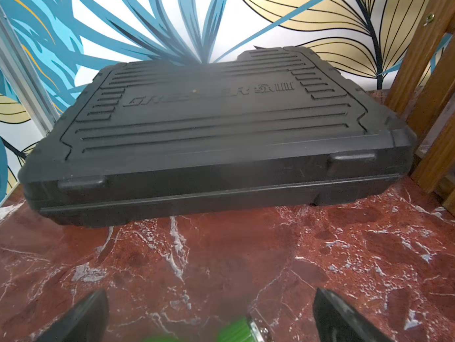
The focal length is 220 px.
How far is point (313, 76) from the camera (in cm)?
28.6
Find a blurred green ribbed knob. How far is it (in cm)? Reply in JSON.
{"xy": [236, 339], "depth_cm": 13.0}
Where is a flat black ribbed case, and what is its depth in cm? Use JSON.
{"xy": [201, 130], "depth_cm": 21.8}
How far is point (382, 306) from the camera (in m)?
0.168
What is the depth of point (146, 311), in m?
0.177
